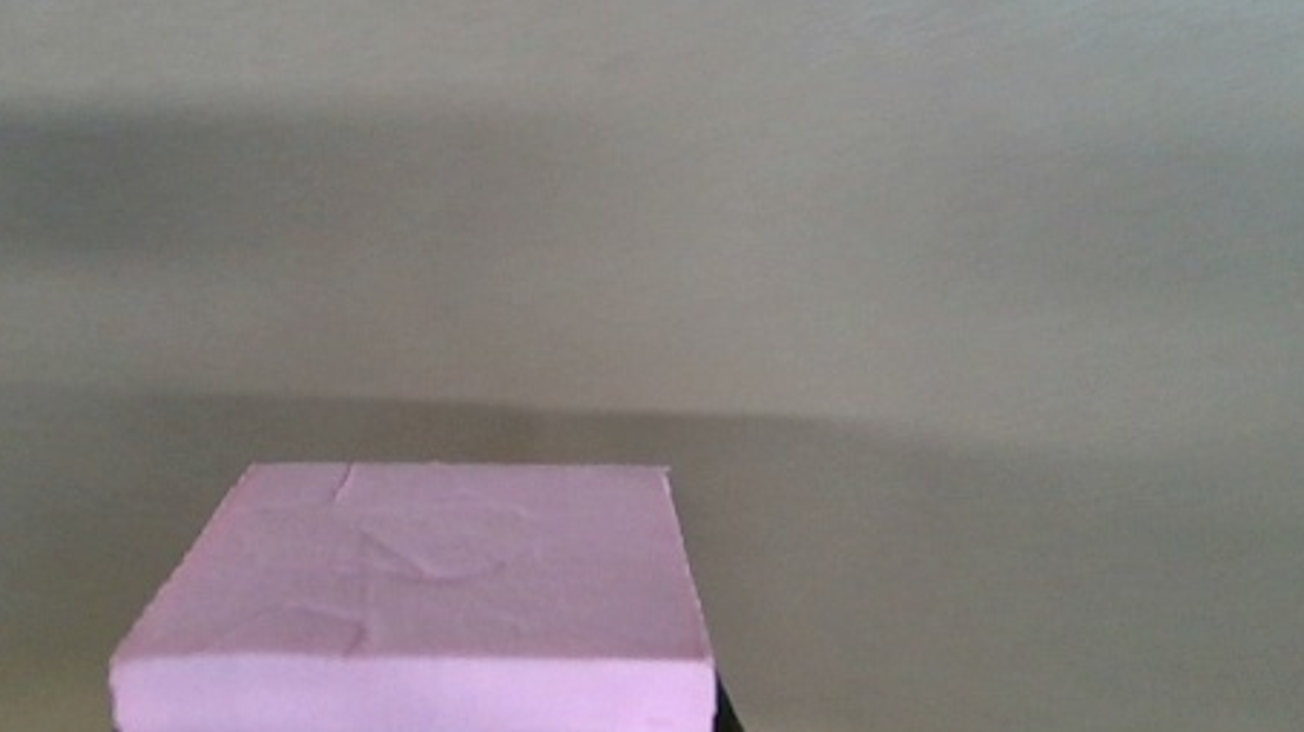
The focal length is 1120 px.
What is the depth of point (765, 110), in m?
0.205
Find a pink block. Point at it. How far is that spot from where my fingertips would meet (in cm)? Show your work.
Where the fingertips would meet: pixel (445, 667), depth ≈ 16.4 cm
Pink block: pixel (417, 687), depth ≈ 10.7 cm
Ahead = object depth - fingertip depth = 10.7 - 16.4 = -5.7 cm
Right of the fingertips ≈ 0.1 cm
Down from the fingertips ≈ -1.9 cm
Distance = √(ahead² + right² + down²) = √((-5.7)² + 0.1² + (-1.9)²) = 6.0 cm
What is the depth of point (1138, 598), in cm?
21.7
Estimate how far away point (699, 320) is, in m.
0.215
